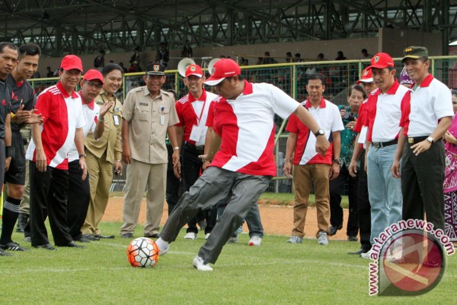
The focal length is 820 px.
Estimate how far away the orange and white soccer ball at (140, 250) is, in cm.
800.0
